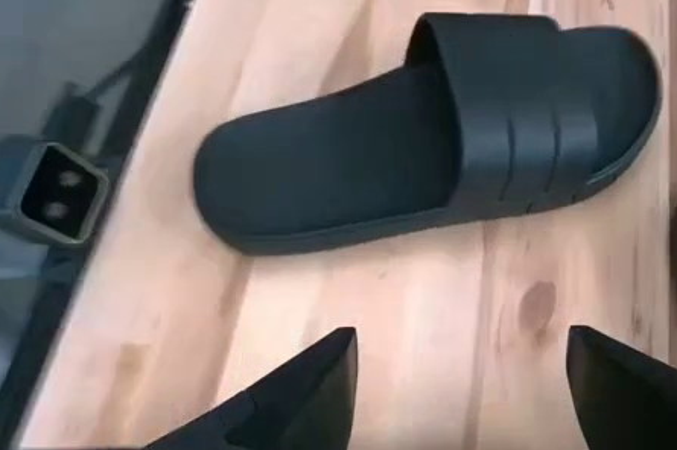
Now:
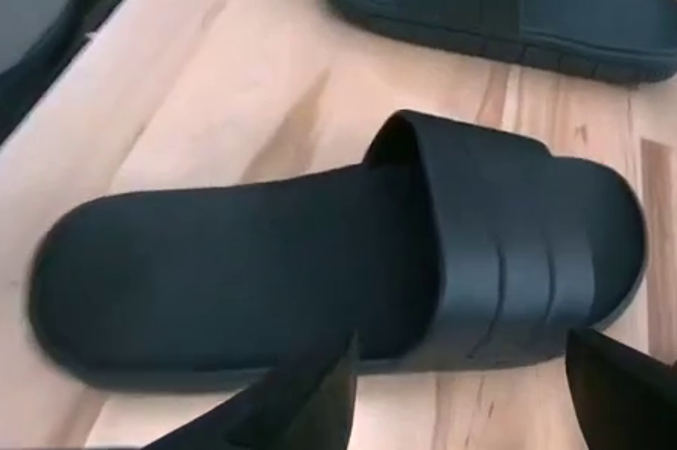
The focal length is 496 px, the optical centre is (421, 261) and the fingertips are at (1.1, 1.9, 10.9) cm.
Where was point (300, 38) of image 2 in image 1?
out of view
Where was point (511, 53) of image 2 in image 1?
out of view
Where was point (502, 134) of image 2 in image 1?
[512, 18]
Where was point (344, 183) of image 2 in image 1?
[394, 82]
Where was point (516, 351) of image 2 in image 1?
[539, 193]
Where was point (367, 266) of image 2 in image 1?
[415, 143]
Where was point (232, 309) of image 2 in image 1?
[323, 187]
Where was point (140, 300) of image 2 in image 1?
[262, 190]
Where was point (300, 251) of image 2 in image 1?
[366, 139]
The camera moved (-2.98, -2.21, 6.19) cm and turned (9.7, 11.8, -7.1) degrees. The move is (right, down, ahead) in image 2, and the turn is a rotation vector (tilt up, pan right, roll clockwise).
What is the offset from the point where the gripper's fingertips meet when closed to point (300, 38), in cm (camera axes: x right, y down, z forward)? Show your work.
In image 1: out of view, so can't triangulate
Depth by eye ≈ 29.7 cm
Right of the camera = (x − centre x) × depth / focal length = (300 − 421) × 29.7 / 496 = -7.2 cm
Down from the camera = (y − centre y) × depth / focal length = (38 − 261) × 29.7 / 496 = -13.4 cm
Offset = (right, down, depth) − fingertips = (-7.2, -13.4, 29.7) − (1.1, 1.9, 10.9) = (-8.3, -15.3, 18.8) cm
Is that point where the fingertips would close? no
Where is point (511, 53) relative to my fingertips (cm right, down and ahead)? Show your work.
In image 1: out of view, so can't triangulate
Depth by eye ≈ 30.9 cm
Right of the camera = (x − centre x) × depth / focal length = (511 − 421) × 30.9 / 496 = 5.6 cm
Down from the camera = (y − centre y) × depth / focal length = (53 − 261) × 30.9 / 496 = -13.0 cm
Offset = (right, down, depth) − fingertips = (5.6, -13.0, 30.9) − (1.1, 1.9, 10.9) = (4.5, -14.9, 20.0) cm
Is that point where the fingertips would close? no
